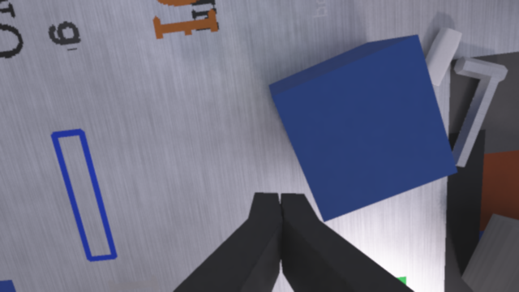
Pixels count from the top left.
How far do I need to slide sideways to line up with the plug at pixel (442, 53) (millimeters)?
About 80 mm right, I think.
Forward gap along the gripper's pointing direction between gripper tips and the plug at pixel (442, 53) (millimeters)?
The plug at pixel (442, 53): 44 mm.
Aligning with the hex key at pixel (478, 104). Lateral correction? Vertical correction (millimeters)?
Roughly 101 mm right and 38 mm up.
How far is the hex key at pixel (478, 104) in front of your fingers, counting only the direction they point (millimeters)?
45 mm more.
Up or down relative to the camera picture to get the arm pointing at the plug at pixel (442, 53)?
That's a move up.
